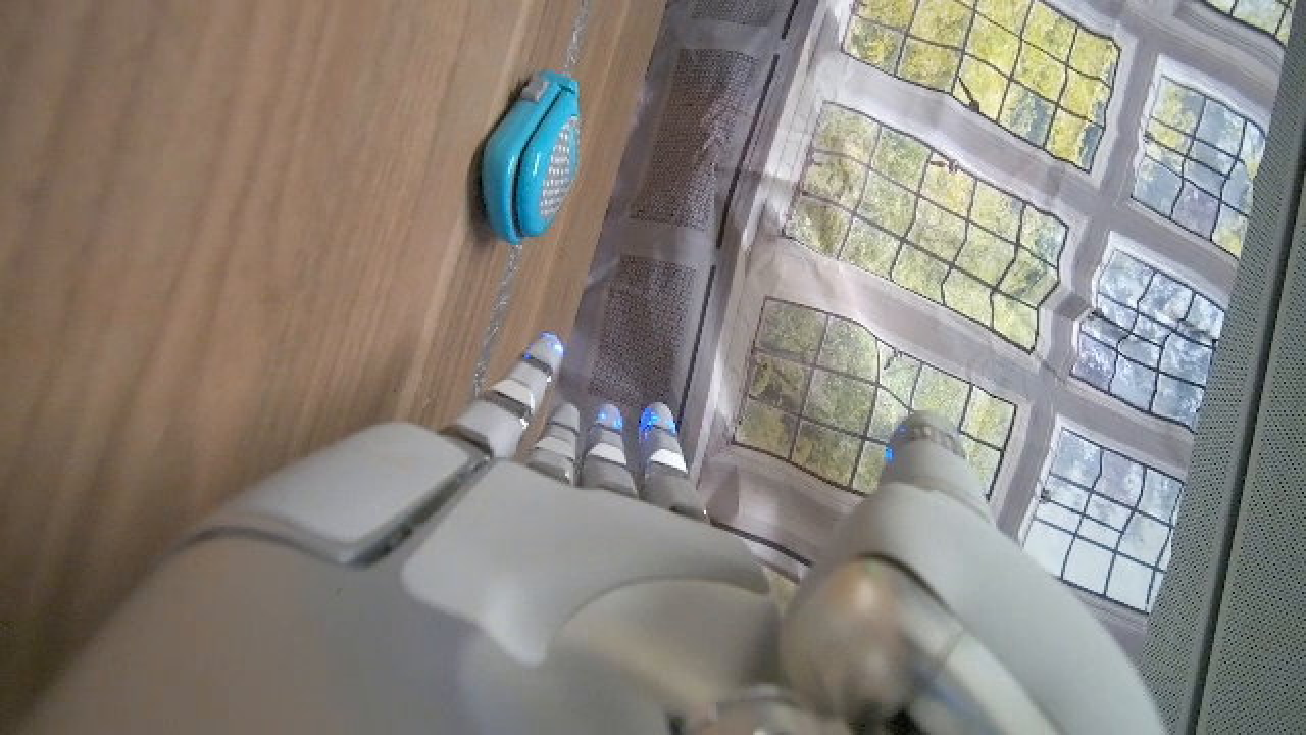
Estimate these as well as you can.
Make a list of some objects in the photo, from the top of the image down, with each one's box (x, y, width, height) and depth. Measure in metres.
- leaded glass window: [843, 0, 277, 169]; 0.554 m
- grey perforated panel: [631, 49, 124, 180]; 0.538 m
- teal plastic device: [482, 71, 98, 174]; 0.215 m
- leaded glass window: [786, 104, 281, 247]; 0.515 m
- grey perforated panel: [539, 116, 41, 104]; 0.242 m
- leaded glass window: [1073, 251, 151, 176]; 0.589 m
- grey perforated panel: [590, 257, 106, 151]; 0.539 m
- leaded glass window: [735, 298, 279, 194]; 0.493 m
- leaded glass window: [1022, 429, 162, 183]; 0.566 m

